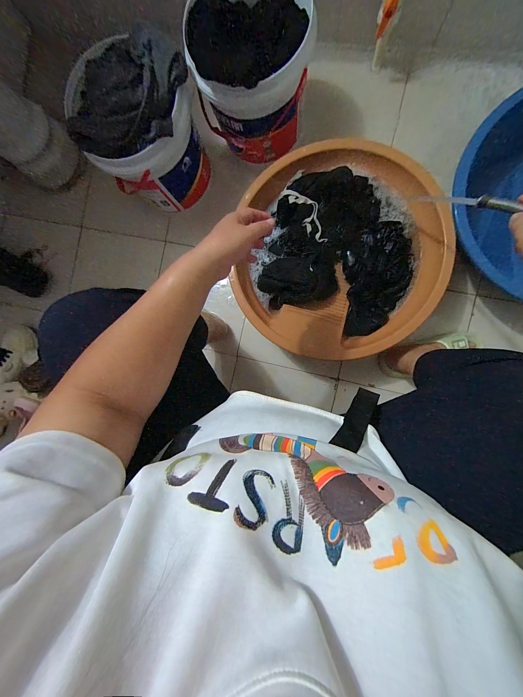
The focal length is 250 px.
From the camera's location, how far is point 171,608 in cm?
13.6

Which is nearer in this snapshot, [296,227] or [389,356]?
[296,227]

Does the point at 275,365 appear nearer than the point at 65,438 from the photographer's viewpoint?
No

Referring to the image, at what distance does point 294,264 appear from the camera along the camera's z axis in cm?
64.5

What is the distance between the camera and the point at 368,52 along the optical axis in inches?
27.09

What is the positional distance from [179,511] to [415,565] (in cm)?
15.0

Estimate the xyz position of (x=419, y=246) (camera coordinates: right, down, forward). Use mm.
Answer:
(375, -243, 602)

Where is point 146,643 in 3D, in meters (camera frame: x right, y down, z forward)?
(-0.057, 0.147, 0.126)

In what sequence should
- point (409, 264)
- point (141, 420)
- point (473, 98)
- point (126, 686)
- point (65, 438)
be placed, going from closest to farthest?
point (126, 686) → point (65, 438) → point (141, 420) → point (409, 264) → point (473, 98)

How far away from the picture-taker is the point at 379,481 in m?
0.205

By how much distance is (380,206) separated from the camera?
613 millimetres

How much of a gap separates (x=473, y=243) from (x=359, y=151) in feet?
1.095

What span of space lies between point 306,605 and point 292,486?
0.064 m

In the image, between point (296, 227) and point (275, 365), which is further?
point (275, 365)

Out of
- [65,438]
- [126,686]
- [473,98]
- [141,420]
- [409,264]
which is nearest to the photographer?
[126,686]

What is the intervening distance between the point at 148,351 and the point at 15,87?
693 mm

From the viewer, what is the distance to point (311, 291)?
2.108 feet

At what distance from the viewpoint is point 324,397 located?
0.733 metres

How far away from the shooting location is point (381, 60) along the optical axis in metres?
0.695

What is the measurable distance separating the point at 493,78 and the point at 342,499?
1115 millimetres

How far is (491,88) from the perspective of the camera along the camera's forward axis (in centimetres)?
67.6

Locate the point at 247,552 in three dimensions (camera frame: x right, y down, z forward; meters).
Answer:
(-0.008, 0.122, 0.152)

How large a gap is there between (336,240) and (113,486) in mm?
640
